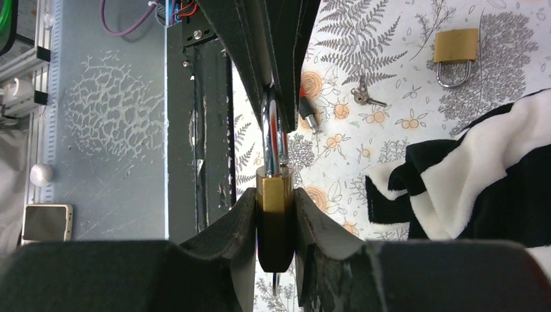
Input: Check which of the padlock at (x=456, y=43) and the black-and-white cloth is farther from the camera.
Output: The more distant is the padlock.
Input: wondering how long the padlock at (x=456, y=43) is
A rough figure will do.
Output: Approximately 6 centimeters.
